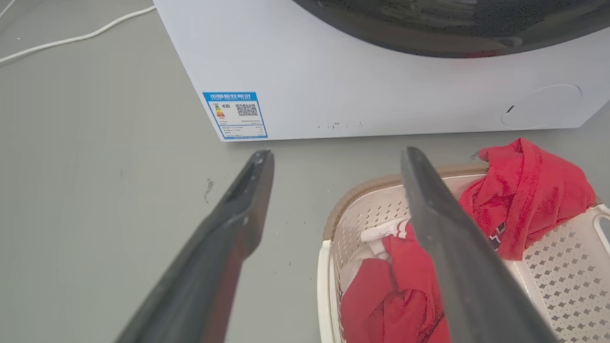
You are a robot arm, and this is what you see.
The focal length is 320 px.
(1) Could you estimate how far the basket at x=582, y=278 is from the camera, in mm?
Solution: It's roughly 334 millimeters from the lens.
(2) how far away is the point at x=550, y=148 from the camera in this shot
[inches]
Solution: 19.8 inches from the camera.
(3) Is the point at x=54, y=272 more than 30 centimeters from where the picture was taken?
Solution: Yes
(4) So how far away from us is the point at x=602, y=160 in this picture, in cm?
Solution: Roughly 48.2 centimeters from the viewpoint.
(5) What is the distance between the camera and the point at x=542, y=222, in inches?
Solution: It's about 13.6 inches away.
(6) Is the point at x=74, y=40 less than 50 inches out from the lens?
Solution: Yes
